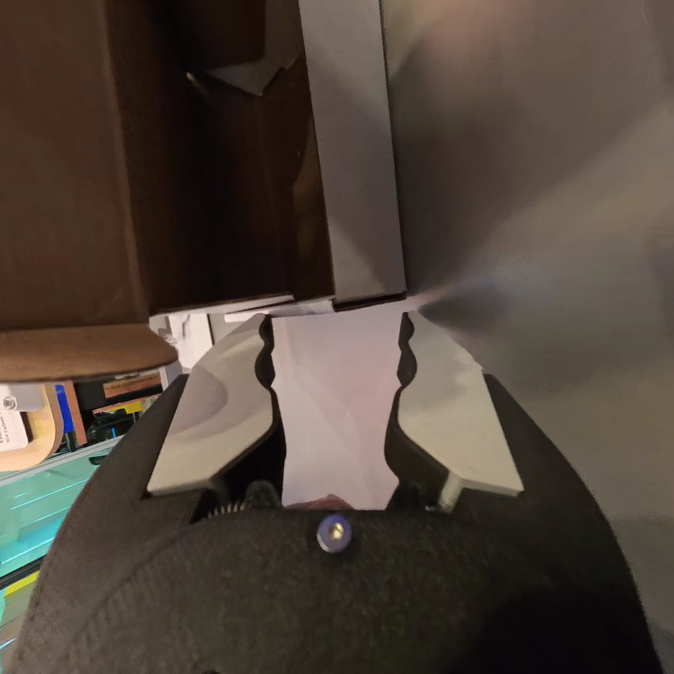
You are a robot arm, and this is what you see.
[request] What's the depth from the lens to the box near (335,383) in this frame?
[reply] Roughly 201 mm.
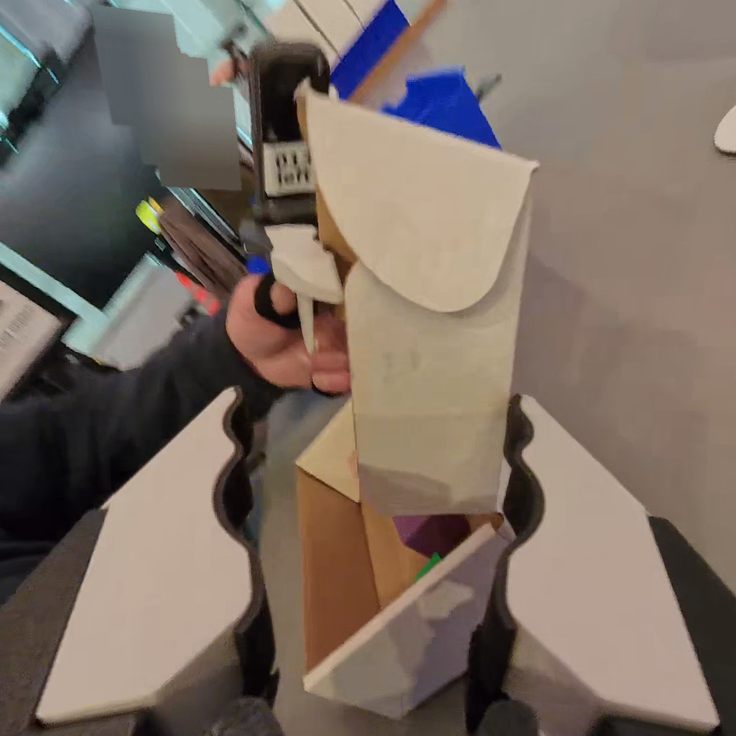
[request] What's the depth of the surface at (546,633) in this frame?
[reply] Roughly 64 mm.
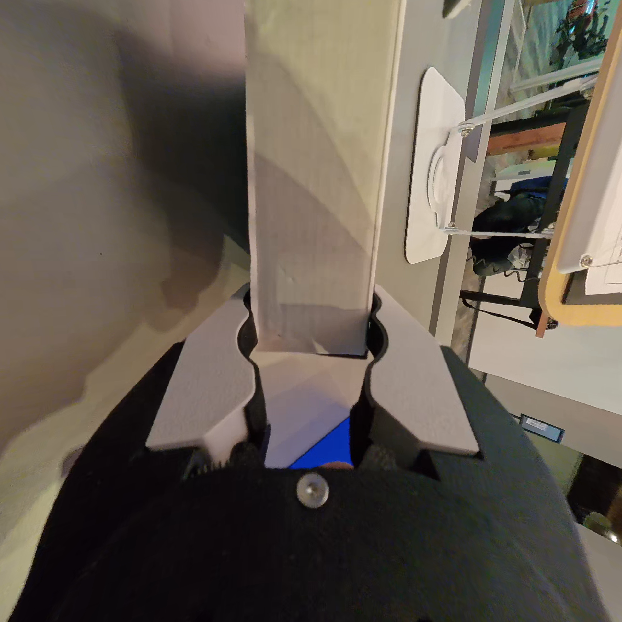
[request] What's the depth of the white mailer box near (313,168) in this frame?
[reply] Roughly 95 mm.
